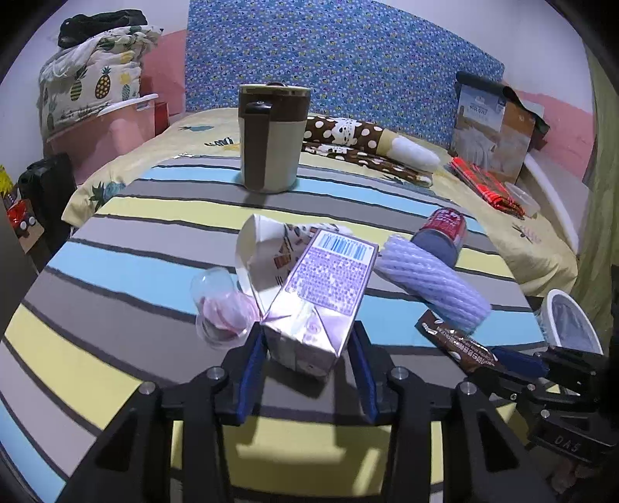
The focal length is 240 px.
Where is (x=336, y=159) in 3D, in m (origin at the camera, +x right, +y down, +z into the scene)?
(0.084, -0.310, 0.636)

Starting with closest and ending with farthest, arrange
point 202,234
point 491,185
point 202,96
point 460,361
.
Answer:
1. point 460,361
2. point 202,234
3. point 491,185
4. point 202,96

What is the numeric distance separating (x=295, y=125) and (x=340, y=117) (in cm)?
113.7

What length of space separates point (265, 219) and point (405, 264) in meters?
0.12

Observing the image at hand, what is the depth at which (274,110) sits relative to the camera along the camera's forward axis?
20.4cm

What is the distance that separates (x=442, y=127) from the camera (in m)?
1.09

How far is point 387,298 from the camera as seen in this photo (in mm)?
185

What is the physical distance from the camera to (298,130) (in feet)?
0.79

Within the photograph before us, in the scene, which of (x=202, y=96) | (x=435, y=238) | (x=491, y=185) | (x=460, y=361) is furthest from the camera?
(x=202, y=96)

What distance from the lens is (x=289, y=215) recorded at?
254 millimetres

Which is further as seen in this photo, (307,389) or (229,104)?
(229,104)

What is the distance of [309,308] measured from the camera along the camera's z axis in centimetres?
10.1

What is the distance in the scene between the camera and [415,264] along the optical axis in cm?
18.4

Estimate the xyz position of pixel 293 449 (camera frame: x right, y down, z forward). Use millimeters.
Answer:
(-7, 95, 99)

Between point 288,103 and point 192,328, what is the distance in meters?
0.23

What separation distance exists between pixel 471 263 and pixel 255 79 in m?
1.33

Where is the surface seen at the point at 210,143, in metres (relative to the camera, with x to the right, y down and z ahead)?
(-0.300, -0.384, 0.629)

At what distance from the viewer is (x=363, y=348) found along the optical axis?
93 millimetres

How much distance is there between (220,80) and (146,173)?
1.11m

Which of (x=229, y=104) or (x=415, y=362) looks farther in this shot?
(x=229, y=104)

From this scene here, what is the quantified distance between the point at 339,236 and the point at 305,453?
0.391 ft

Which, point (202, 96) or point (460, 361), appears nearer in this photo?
point (460, 361)

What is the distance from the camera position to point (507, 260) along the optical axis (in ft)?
1.60
